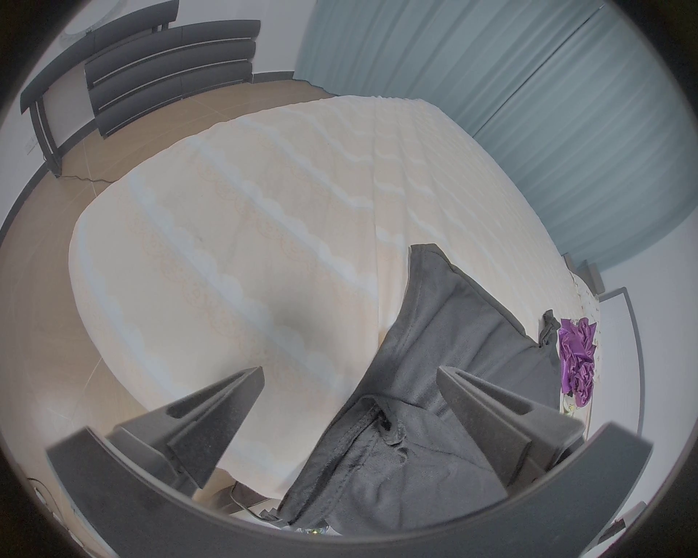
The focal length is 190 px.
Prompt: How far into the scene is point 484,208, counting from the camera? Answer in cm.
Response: 36.6cm

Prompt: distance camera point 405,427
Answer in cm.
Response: 11.4cm

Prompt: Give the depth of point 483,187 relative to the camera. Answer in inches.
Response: 17.2in

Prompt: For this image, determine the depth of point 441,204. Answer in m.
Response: 0.280m

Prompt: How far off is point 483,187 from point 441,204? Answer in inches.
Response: 12.3in

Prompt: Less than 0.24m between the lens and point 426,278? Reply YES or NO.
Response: YES

